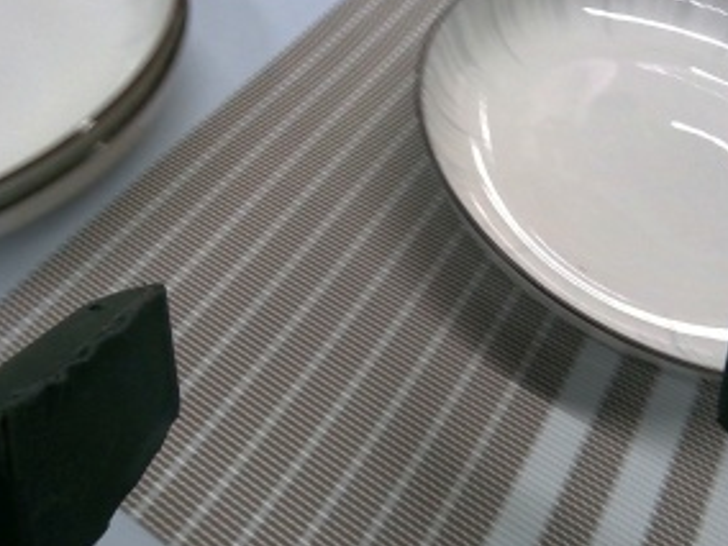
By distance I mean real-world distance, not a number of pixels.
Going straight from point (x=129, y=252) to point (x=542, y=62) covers 6.4 inches.
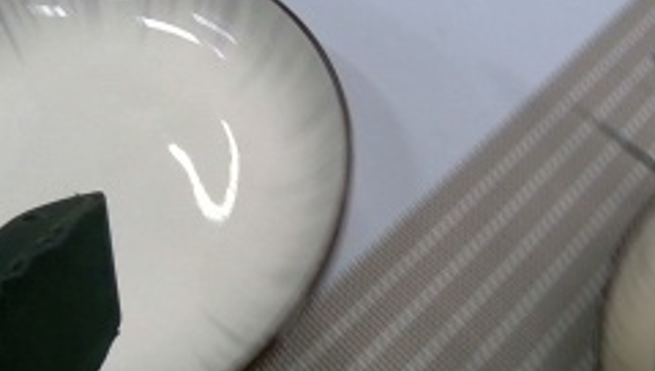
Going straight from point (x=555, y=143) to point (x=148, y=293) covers 6.2 inches.
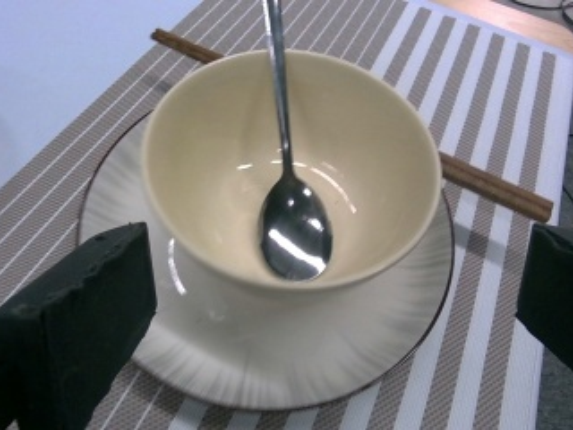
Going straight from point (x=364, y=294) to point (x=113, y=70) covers 9.0 inches.
